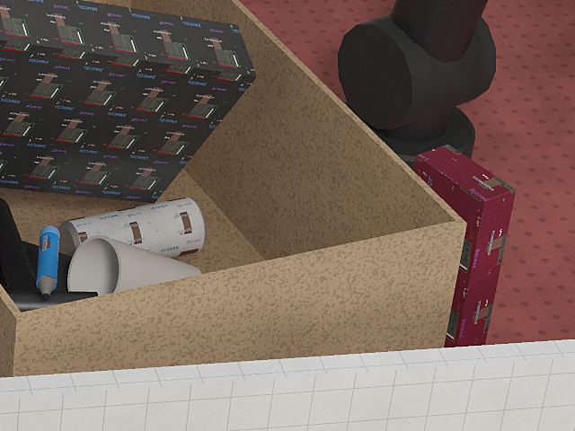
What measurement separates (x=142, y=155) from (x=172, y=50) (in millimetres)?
130

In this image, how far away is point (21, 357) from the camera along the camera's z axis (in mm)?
1822

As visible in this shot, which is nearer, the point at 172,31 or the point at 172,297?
the point at 172,297

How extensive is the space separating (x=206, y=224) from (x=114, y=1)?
30.2 centimetres

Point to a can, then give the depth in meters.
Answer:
(143, 228), 2.234 meters

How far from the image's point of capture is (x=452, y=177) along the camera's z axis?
2.124m

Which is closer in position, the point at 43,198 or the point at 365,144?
the point at 365,144

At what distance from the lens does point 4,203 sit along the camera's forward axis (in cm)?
228.0

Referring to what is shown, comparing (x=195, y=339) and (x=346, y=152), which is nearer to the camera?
(x=195, y=339)

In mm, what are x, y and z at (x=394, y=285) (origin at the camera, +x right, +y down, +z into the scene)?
(88, 58, 1983)

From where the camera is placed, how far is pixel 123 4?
245.1 cm

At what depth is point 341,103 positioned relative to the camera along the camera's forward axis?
6.976ft

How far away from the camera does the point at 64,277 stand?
2.177 meters

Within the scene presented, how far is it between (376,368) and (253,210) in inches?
29.15

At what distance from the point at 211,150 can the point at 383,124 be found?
0.602 ft

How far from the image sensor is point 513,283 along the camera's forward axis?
232.0 cm

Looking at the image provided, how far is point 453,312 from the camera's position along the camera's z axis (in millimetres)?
2171

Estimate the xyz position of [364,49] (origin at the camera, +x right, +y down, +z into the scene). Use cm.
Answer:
(7.6, -16.4, 241.2)
